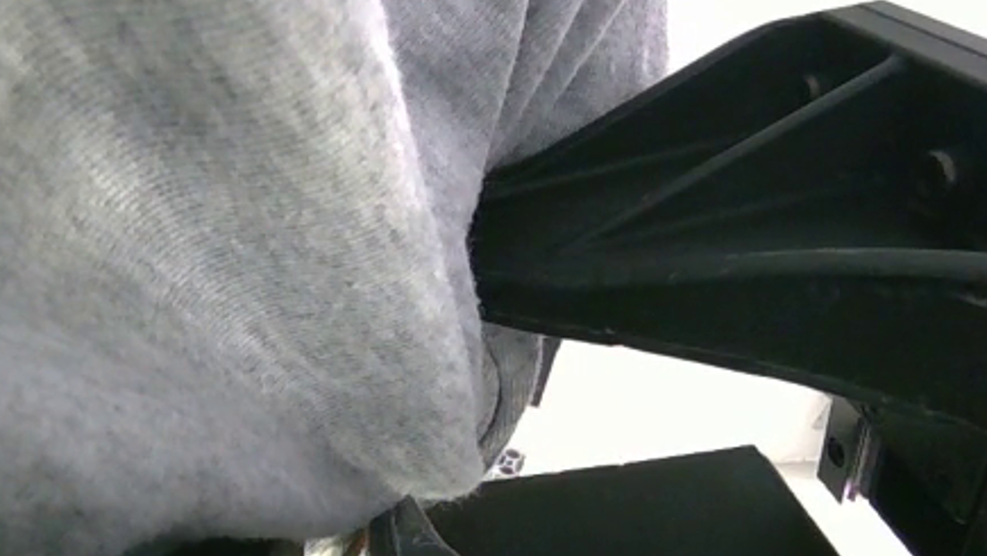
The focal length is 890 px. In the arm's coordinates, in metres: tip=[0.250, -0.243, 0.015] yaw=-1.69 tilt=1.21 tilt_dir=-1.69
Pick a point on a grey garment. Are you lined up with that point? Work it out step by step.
Grey garment: pixel (69, 153)
Spot straight below the gripper: (331, 485)
Gap right in the picture: about -0.027 m
Gap up in the picture: about 0.083 m
Picture right, in the arm's axes = (cos(yaw), sin(yaw)) = (cos(-1.69), sin(-1.69)) = (-0.119, -0.993)
Picture up, in the arm's axes = (-sin(yaw), cos(yaw)) = (0.993, -0.119)
Move = gap right * picture right + gap up * picture up = -0.027 * (-0.119, -0.993) + 0.083 * (0.993, -0.119) = (0.086, 0.017) m
Target = tip + move = (0.250, -0.243) + (0.086, 0.017) = (0.336, -0.226) m
Distance to move = sqrt(0.086^2 + 0.017^2) = 0.088 m
Lined up (within 0.02 m)? 0.088 >= 0.02, so no
